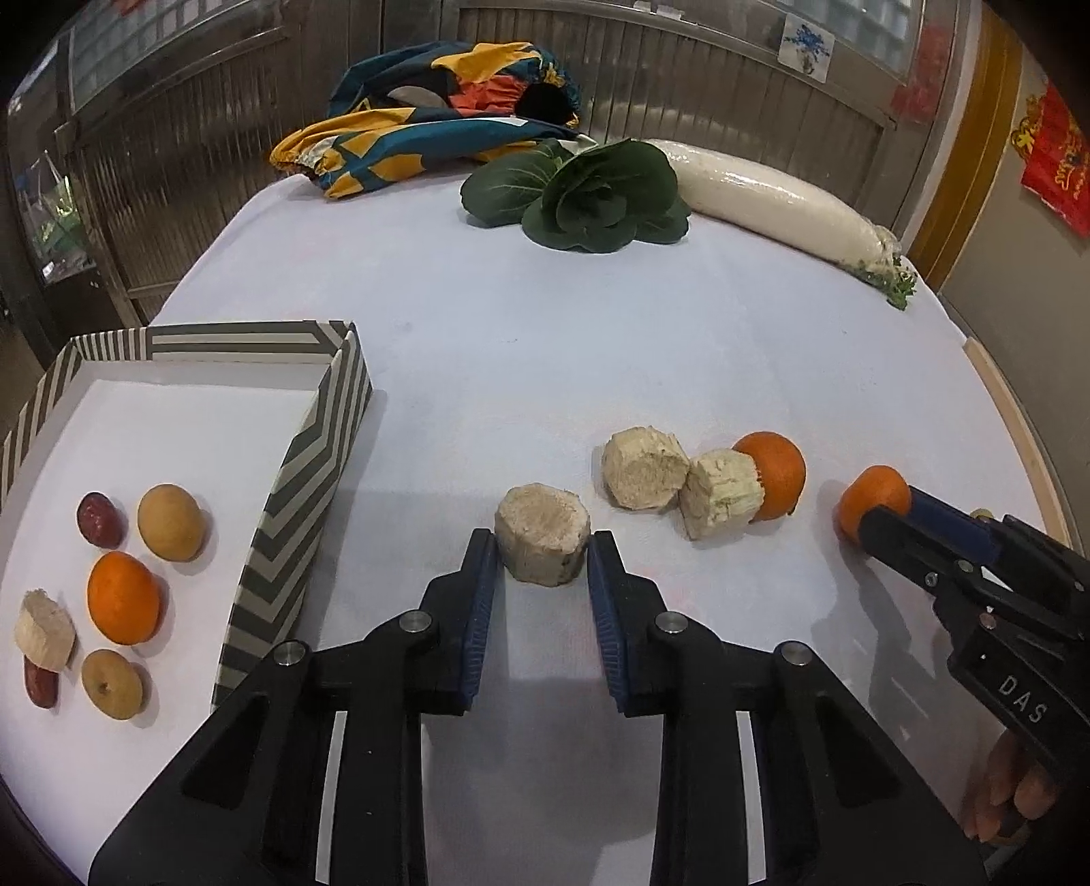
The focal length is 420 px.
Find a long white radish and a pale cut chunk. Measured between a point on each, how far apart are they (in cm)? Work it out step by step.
Long white radish: at (770, 198), depth ≈ 28.4 cm
Pale cut chunk: at (541, 541), depth ≈ 11.1 cm
Difference across the image ≈ 31.9 cm
Depth difference = 28.4 - 11.1 = 17.3 cm
Total distance = √(difference across the image² + depth difference²) = √(31.9² + 17.3²) = 36.3 cm
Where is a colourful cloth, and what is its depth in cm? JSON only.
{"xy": [436, 110], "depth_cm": 28.4}
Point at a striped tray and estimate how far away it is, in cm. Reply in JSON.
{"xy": [299, 469], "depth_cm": 10.3}
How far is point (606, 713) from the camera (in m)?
0.101
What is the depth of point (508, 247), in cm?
24.3
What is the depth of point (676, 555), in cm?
13.3
